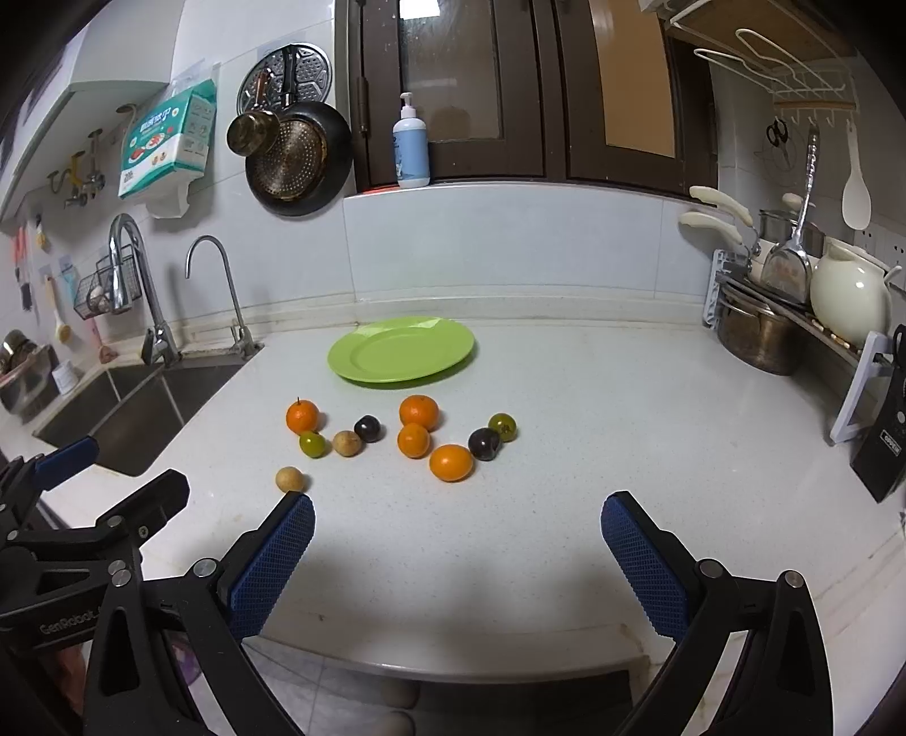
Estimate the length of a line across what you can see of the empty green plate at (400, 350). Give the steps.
True span: about 21.8 cm
Opposite edges: (327, 364), (473, 335)
Apparent span = sqrt((473 - 327)^2 + (364 - 335)^2) = 149 px
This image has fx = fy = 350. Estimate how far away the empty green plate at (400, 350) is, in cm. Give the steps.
Depth = focal length * true span / apparent span = 350 * 21.8 / 149 = 51.2 cm
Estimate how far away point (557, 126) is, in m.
0.493
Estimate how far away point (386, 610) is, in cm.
19.8
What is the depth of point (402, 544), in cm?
24.7
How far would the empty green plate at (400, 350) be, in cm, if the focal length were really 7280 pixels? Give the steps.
Depth = focal length * true span / apparent span = 7280 * 21.8 / 149 = 1065.1 cm
